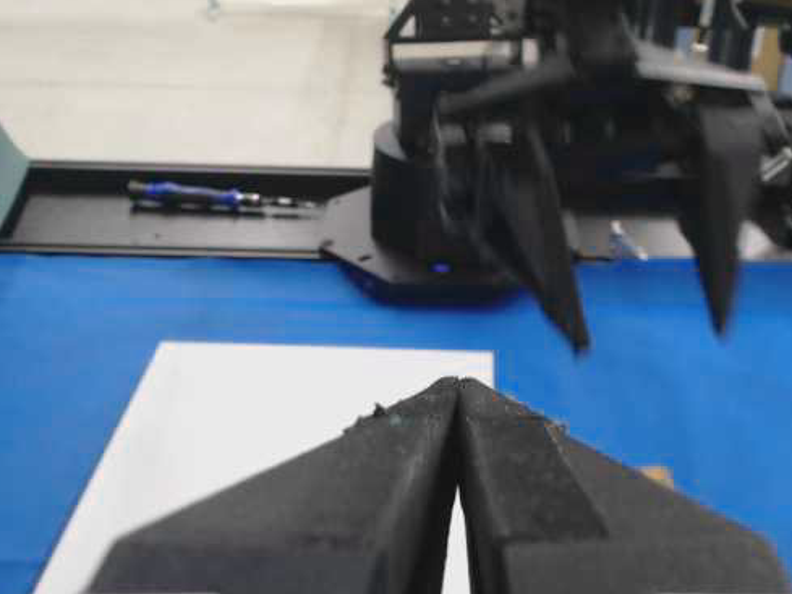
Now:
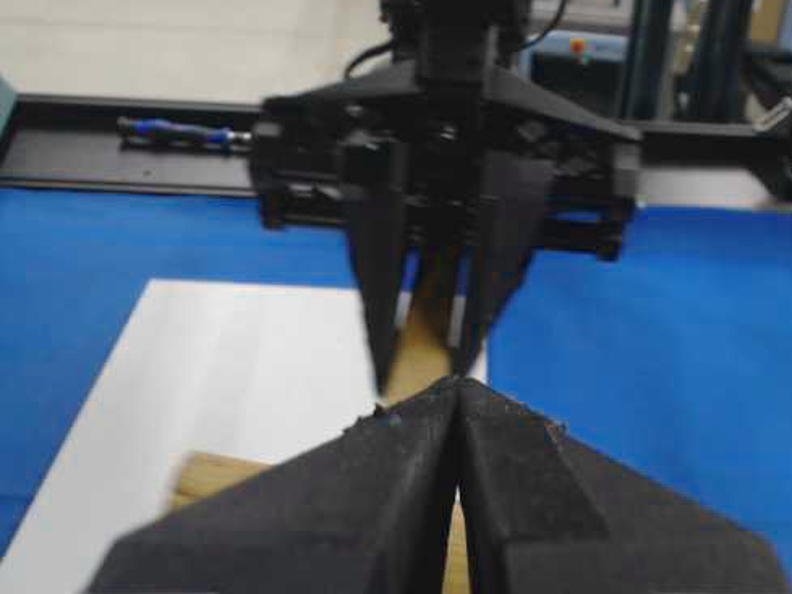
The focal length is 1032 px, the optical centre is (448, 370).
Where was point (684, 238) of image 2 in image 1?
[687, 289]
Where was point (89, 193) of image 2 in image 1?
[101, 257]
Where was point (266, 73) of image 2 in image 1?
[274, 132]
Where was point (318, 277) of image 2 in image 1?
[326, 336]
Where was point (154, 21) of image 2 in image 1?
[163, 82]
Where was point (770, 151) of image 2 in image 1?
[771, 200]
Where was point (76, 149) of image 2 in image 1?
[88, 214]
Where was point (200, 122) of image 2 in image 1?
[208, 184]
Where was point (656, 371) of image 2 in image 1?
[663, 423]
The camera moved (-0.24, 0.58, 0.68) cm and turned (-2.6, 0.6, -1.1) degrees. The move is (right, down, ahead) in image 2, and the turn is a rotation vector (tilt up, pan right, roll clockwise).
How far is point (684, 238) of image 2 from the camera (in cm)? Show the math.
Match in image 1: (687, 289)
Lens distortion: small
With the camera's turn undone = (687, 289) rotated by (2.6, -0.6, 1.1) degrees = (679, 246)
Parallax in y = 246 − 238 = 8 px, too small to triangulate
Estimated depth ≈ 78.8 cm
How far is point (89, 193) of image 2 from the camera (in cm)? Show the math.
Match in image 1: (101, 257)
Lens distortion: small
With the camera's turn undone = (101, 257) rotated by (2.6, -0.6, 1.1) degrees = (89, 202)
Parallax in y = 202 − 193 = 9 px, too small to triangulate
Estimated depth ≈ 79.8 cm
